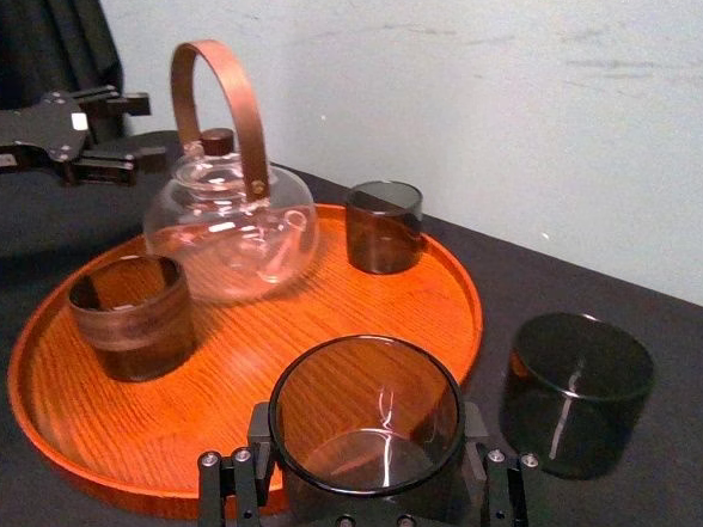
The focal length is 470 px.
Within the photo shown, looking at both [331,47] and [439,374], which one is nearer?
[439,374]

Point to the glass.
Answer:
(365, 402)

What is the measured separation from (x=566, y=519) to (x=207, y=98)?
80.9cm

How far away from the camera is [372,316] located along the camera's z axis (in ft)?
1.228

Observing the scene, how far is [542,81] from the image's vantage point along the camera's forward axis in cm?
41.4

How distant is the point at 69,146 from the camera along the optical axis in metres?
0.353

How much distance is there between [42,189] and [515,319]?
672 mm

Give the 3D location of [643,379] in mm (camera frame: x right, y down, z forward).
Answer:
(149, 59, 237)

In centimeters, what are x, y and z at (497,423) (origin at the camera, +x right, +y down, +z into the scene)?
(8.9, 9.7, 28.3)

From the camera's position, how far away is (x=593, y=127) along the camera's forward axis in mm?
399

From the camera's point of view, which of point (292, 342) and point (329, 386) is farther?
point (292, 342)

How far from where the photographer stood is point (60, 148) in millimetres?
350

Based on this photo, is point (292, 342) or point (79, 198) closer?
point (292, 342)

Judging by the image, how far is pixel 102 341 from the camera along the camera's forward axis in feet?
0.935

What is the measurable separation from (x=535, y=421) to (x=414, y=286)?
7.00 inches

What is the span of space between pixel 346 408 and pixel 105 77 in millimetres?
1092

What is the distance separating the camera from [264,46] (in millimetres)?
658

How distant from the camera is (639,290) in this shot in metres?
0.400
